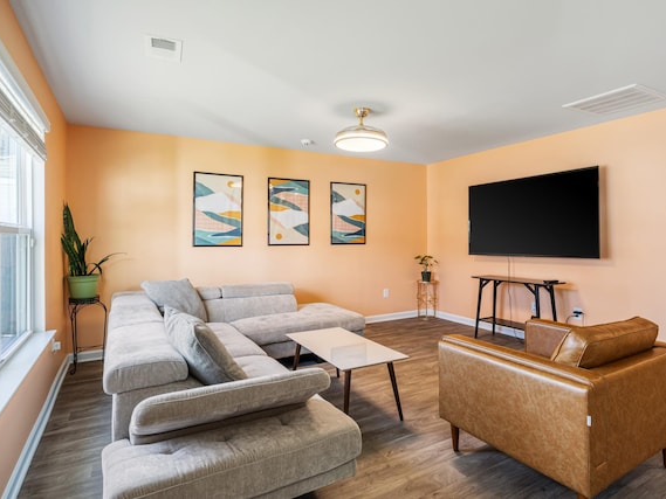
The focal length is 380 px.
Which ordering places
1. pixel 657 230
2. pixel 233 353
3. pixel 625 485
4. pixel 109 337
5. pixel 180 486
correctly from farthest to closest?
pixel 657 230 → pixel 233 353 → pixel 109 337 → pixel 625 485 → pixel 180 486

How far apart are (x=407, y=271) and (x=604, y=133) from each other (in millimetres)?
3009

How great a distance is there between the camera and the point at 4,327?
7.69 ft

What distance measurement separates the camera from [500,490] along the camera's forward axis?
1.85 metres

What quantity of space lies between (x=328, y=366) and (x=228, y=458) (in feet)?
7.74

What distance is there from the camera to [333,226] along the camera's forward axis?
17.1 ft

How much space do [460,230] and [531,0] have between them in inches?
147

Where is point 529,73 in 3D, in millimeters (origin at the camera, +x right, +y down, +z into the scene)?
(1409, -1266, 2676)

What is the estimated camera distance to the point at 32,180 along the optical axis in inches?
110

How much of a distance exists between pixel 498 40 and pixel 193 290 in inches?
131

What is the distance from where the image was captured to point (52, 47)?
2.35m

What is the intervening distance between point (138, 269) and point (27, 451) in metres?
2.25

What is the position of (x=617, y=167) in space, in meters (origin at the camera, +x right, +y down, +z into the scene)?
(2.83, -0.82, 3.71)

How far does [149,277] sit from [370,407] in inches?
111

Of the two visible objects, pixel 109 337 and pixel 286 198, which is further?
pixel 286 198

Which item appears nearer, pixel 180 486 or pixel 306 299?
pixel 180 486

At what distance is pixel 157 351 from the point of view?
182cm

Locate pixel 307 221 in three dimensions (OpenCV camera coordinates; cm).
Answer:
(-34, -38, 502)

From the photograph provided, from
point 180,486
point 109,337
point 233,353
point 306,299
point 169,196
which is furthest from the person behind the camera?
point 306,299

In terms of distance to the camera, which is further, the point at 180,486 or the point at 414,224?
the point at 414,224

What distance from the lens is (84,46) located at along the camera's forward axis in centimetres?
233

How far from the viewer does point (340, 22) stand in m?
2.08

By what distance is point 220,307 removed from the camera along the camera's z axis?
3.92 metres
